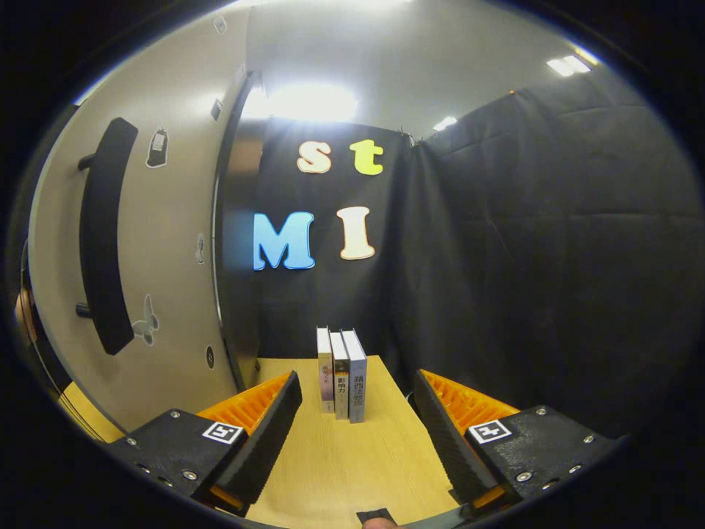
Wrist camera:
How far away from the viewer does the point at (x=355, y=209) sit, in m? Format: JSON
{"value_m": 1.150}
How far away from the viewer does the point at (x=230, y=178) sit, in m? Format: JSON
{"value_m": 0.382}
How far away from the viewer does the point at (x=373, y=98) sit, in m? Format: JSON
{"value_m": 1.370}
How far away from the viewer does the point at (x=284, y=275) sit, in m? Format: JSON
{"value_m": 0.984}
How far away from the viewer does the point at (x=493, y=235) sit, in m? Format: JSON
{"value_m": 0.736}
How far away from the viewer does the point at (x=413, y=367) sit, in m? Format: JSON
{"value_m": 0.930}
